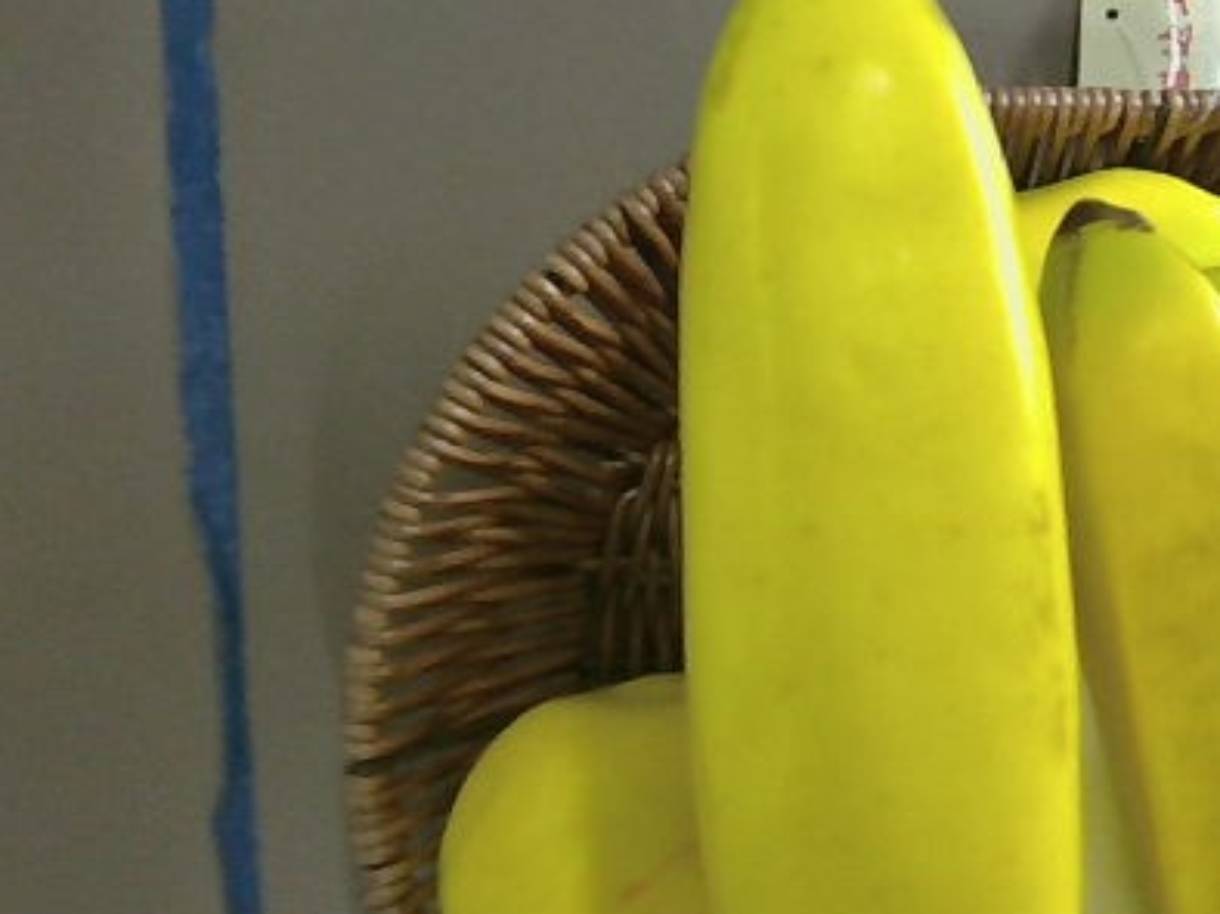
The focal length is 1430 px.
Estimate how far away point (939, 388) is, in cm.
13.3
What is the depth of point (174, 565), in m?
0.28
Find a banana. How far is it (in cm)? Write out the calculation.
Location: (877, 608)
Edges: (683, 466), (1058, 455)
Span in the image = √((1058 - 683)² + (466 - 455)²) = 375 px
Physical span ≈ 3.7 cm
Depth = focal length · physical span / span in the image = 1430 · 3.7 / 375 = 14.1 cm
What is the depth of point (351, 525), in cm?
28.8
